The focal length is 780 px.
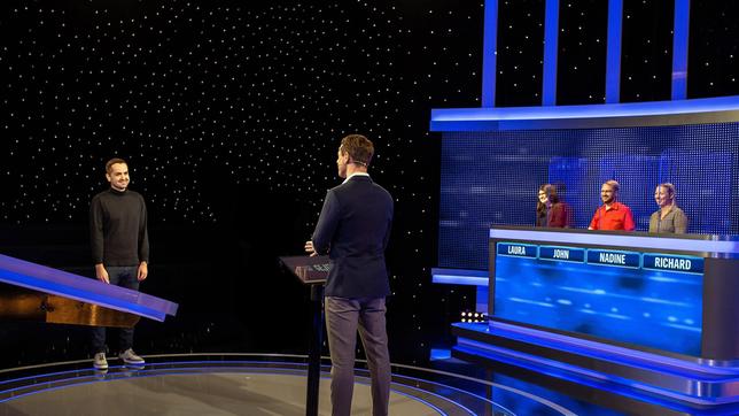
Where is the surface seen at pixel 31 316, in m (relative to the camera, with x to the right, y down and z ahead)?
(-0.99, 0.32, 2.29)

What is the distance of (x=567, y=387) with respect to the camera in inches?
216

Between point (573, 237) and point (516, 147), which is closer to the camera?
point (573, 237)

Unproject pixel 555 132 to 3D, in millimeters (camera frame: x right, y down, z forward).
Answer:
(2053, -827, 8617)

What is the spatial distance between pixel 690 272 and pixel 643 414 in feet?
3.77

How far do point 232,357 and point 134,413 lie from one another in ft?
5.78

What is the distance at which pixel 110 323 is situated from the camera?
93.2 inches

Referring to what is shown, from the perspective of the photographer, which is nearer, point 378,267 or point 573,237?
point 378,267

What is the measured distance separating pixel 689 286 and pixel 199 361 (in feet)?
11.6

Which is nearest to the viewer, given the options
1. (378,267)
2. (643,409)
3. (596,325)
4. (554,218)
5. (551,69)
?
(378,267)

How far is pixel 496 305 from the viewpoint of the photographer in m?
7.12

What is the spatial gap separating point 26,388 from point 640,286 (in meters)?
4.24

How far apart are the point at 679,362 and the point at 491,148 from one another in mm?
4031

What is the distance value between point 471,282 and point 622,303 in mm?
2948

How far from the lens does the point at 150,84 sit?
340 inches

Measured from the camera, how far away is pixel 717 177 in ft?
25.0

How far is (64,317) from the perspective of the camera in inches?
90.5

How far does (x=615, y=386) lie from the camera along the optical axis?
18.3ft

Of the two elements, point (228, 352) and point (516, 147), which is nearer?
point (228, 352)

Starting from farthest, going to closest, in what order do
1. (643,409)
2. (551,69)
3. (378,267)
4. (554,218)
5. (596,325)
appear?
(551,69) > (554,218) > (596,325) > (643,409) > (378,267)

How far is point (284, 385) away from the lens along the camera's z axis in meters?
5.04

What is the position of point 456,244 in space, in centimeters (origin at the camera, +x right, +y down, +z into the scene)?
(101, 42, 910)

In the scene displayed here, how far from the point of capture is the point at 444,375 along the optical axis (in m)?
5.66
